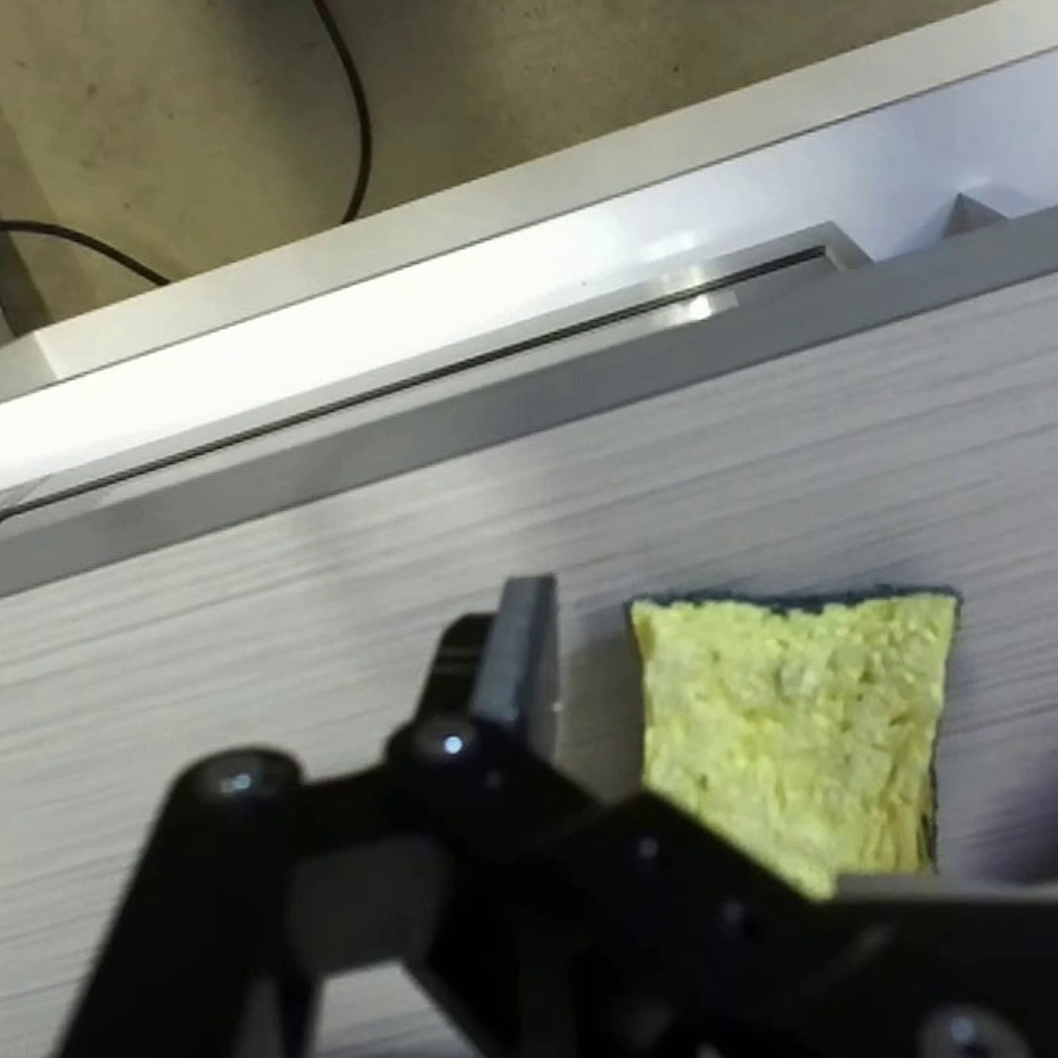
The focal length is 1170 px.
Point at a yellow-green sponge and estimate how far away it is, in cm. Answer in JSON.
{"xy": [797, 726], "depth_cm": 18.5}
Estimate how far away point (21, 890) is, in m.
0.22
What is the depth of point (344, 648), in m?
0.20
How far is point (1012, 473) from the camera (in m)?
0.19
